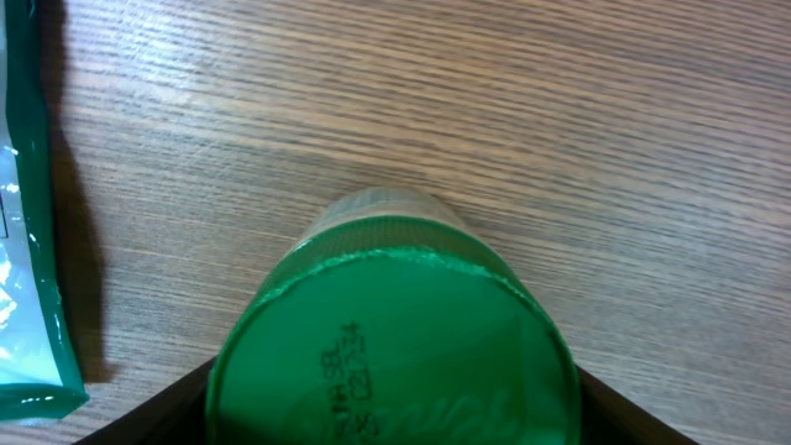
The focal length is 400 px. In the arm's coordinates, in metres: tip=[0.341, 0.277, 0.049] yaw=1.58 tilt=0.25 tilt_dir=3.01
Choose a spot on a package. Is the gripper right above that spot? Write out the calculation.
Package: pixel (42, 389)
Going straight down, the gripper lands at: (390, 368)
Gap right in the picture ≈ -0.128 m
Gap up in the picture ≈ -0.037 m
Picture right, in the arm's axes = (cos(yaw), sin(yaw)) = (cos(1.58), sin(1.58)) = (-0.009, 1.000)
Picture up, in the arm's axes = (-sin(yaw), cos(yaw)) = (-1.000, -0.009)
Move = gap right × picture right + gap up × picture up = -0.128 × (-0.009, 1.000) + (-0.037) × (-1.000, -0.009) = (0.038, -0.128) m
Target = tip + move = (0.341, 0.277) + (0.038, -0.128) = (0.379, 0.149) m
Length of the move = √(0.038² + (-0.128)²) = 0.134 m
Lined up (within 0.02 m)? 0.134 ≥ 0.02, so no
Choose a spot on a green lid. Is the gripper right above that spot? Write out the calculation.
Green lid: pixel (393, 347)
Going straight down, the gripper lands at: (390, 368)
Gap right in the picture ≈ -0.001 m
Gap up in the picture ≈ 0.019 m
Picture right, in the arm's axes = (cos(yaw), sin(yaw)) = (cos(1.58), sin(1.58)) = (-0.009, 1.000)
Picture up, in the arm's axes = (-sin(yaw), cos(yaw)) = (-1.000, -0.009)
Move = gap right × picture right + gap up × picture up = -0.001 × (-0.009, 1.000) + 0.019 × (-1.000, -0.009) = (-0.019, -0.001) m
Target = tip + move = (0.341, 0.277) + (-0.019, -0.001) = (0.322, 0.276) m
Length of the move = √((-0.019)² + (-0.001)²) = 0.019 m
Lined up (within 0.02 m)? 0.019 < 0.02, so yes
